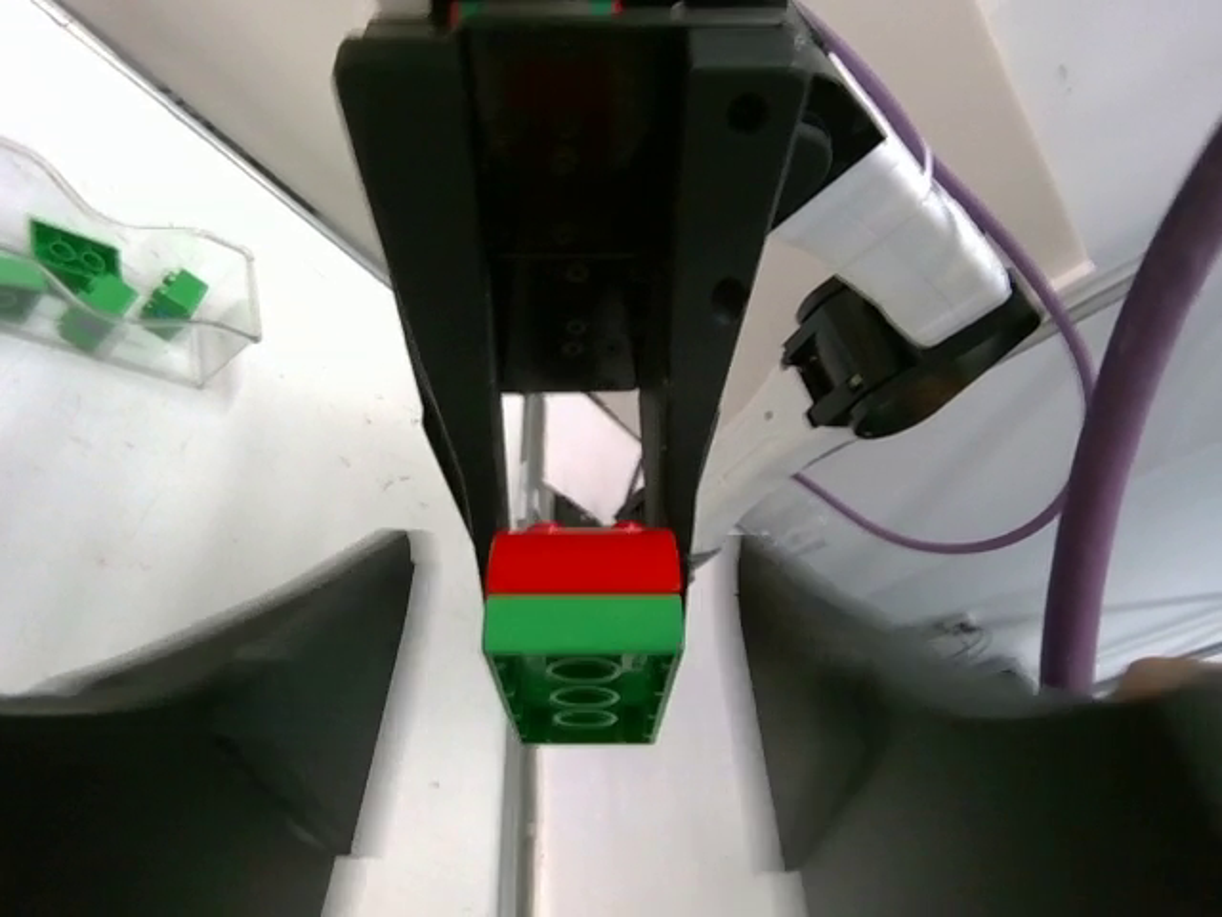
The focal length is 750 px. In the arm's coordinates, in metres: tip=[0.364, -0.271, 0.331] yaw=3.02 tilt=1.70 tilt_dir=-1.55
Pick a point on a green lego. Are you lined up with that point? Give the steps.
Green lego: at (583, 663)
Where the gripper would land if lowered vertically: left of the image
Offset right in the image ≈ 0.000 m
Offset up in the image ≈ -0.029 m
Image right, in the arm's axes = (cos(yaw), sin(yaw)) = (cos(3.02), sin(3.02)) = (-0.993, 0.121)
Image up, in the arm's axes = (-sin(yaw), cos(yaw)) = (-0.121, -0.993)
Move = offset right * image right + offset up * image up = 0.000 * (-0.993, 0.121) + (-0.029) * (-0.121, -0.993) = (0.004, 0.029) m
Target = tip + move = (0.364, -0.271) + (0.004, 0.029) = (0.368, -0.242) m
Length of the move = sqrt(0.004^2 + 0.029^2) = 0.029 m
Lined up (within 0.02 m)? 0.029 >= 0.02, so no
